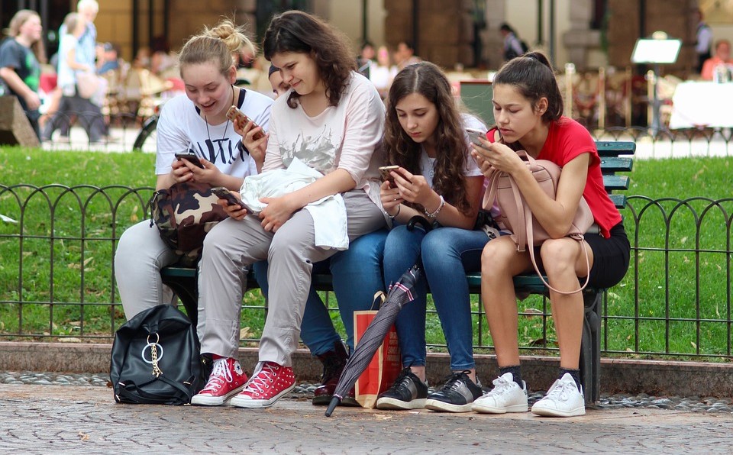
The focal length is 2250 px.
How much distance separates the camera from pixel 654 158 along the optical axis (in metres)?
19.3

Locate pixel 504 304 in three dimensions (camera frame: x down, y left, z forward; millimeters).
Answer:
(313, -556, 9086)

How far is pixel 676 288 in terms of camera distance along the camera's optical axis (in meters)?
12.3

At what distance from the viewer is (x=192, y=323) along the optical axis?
33.3 feet

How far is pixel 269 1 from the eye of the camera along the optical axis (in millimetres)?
50219

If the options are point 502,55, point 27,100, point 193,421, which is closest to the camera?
point 193,421

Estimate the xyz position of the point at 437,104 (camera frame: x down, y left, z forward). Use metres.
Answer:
(-0.52, -0.30, 9.52)

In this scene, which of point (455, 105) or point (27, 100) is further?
point (27, 100)

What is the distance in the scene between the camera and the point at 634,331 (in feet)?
38.8

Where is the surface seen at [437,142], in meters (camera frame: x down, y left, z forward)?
(-0.36, -0.30, 9.59)

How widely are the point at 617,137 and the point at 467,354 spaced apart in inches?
653

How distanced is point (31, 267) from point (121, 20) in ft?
120

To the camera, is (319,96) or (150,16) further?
(150,16)

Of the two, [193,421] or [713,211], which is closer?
[193,421]

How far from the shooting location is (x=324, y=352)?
9.87 meters

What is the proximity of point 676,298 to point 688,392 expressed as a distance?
1.45m

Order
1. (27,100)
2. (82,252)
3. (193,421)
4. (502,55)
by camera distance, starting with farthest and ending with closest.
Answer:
(502,55) > (27,100) > (82,252) > (193,421)

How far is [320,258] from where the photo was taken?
30.9 feet

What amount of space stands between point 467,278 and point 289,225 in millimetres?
772

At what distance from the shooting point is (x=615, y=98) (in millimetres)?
38281

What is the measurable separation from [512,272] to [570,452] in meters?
1.79

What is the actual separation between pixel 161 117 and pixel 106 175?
6.83 metres

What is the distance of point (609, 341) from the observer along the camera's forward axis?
11.7 metres
